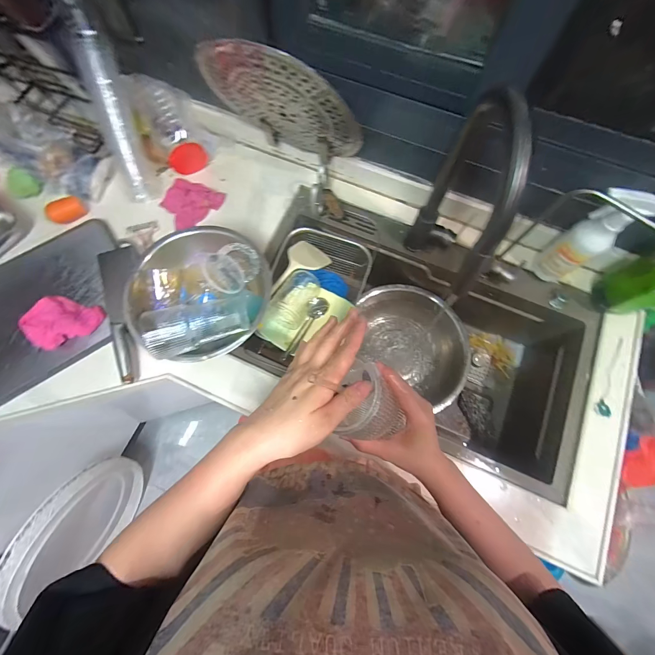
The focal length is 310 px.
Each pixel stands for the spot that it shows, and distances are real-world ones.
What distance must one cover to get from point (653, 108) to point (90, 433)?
180.3 centimetres

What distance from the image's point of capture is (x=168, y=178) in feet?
2.539

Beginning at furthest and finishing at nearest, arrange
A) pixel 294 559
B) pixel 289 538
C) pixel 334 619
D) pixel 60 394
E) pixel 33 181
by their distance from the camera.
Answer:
pixel 33 181 → pixel 60 394 → pixel 289 538 → pixel 294 559 → pixel 334 619

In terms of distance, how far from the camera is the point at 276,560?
0.229 m

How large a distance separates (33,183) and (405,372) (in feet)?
3.398

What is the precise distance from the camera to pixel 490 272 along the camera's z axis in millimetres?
683

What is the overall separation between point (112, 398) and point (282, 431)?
118.0cm

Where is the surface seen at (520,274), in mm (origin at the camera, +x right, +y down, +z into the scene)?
(452, -125, 716)

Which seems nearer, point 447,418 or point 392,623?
point 392,623

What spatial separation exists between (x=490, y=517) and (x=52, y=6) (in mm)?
1160

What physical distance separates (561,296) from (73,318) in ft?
3.396

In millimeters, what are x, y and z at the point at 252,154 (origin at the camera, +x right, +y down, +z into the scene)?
(-208, -478, 846)

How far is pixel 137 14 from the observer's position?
63.8 centimetres

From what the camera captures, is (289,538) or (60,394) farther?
(60,394)

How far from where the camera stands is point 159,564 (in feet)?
0.890

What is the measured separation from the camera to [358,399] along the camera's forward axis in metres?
0.305

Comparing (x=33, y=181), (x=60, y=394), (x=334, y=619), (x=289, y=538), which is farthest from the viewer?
(x=33, y=181)

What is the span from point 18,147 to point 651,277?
134.3cm

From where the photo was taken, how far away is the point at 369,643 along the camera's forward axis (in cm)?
19.7

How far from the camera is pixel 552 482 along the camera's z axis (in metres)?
0.586

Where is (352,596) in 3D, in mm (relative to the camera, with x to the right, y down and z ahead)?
(18, 191, 217)

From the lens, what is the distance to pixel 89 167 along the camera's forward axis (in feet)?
2.431

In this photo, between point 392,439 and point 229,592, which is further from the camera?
point 392,439
